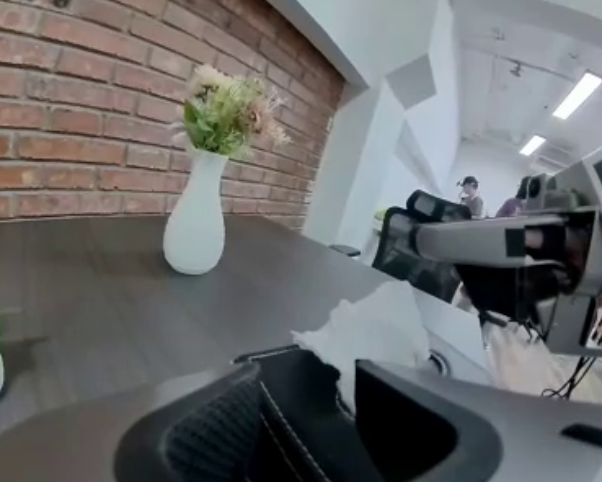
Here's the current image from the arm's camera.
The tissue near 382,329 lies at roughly 186 mm from the camera.
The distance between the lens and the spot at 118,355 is 198 mm.
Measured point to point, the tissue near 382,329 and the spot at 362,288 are 363 mm apart.
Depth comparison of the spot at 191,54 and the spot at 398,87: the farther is the spot at 398,87.
